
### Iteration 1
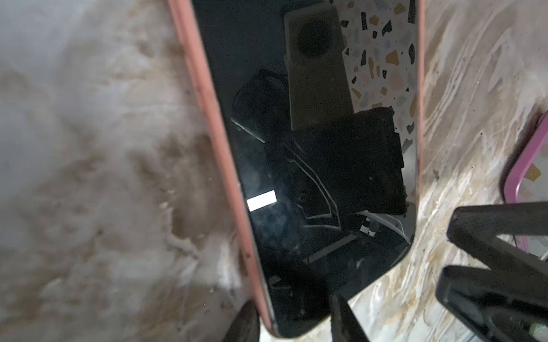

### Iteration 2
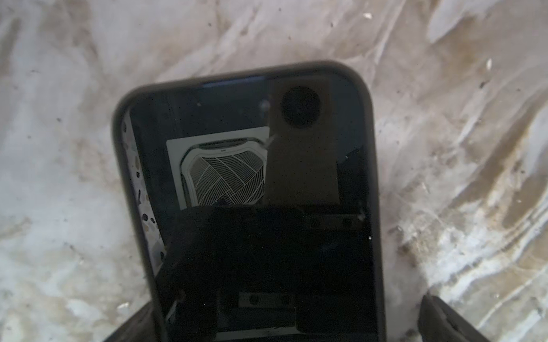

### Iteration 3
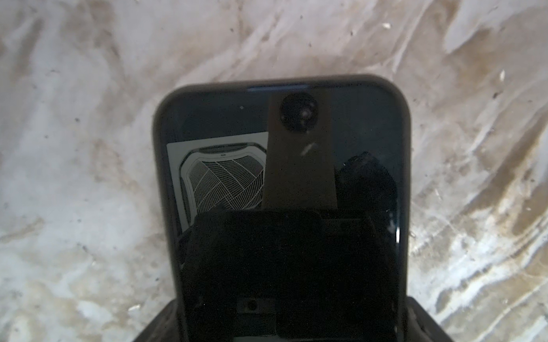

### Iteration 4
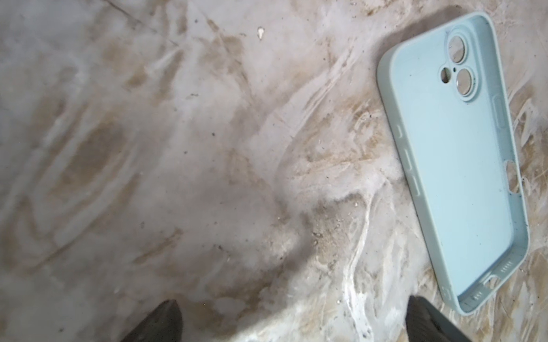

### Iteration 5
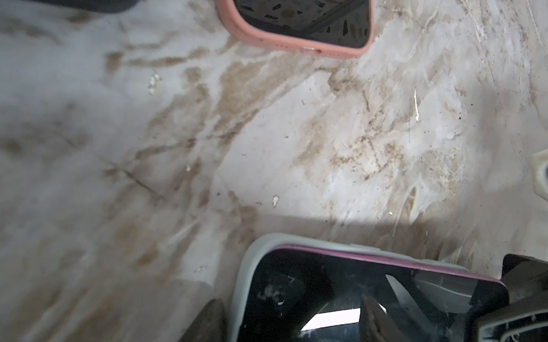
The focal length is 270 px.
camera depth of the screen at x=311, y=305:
4.0 in.
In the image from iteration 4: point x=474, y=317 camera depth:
6.6 in.
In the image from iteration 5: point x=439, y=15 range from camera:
6.7 in.
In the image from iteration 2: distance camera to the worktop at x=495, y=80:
3.0 in.
